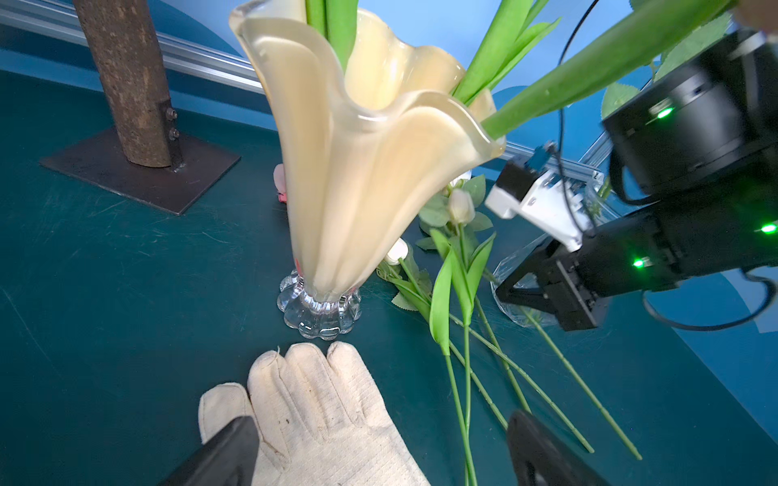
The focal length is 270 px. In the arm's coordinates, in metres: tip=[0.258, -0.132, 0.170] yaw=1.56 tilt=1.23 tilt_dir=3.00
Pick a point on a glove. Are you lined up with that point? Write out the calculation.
Glove: pixel (330, 439)
Going straight down, the gripper lands at: (314, 472)
Gap right in the picture ≈ 0.010 m
Gap up in the picture ≈ 0.020 m
Picture right, in the arm's axes = (cos(yaw), sin(yaw)) = (cos(1.56), sin(1.56)) = (0.011, 1.000)
Picture up, in the arm's axes = (-sin(yaw), cos(yaw)) = (-1.000, 0.011)
Move = gap right · picture right + gap up · picture up = 0.010 · (0.011, 1.000) + 0.020 · (-1.000, 0.011) = (-0.020, 0.010) m
Goal = tip + move = (0.258, -0.132) + (-0.020, 0.010) = (0.238, -0.122) m
Distance to move = √((-0.020)² + 0.010²) = 0.022 m
Lined up (within 0.02 m)? 0.022 ≥ 0.02, so no
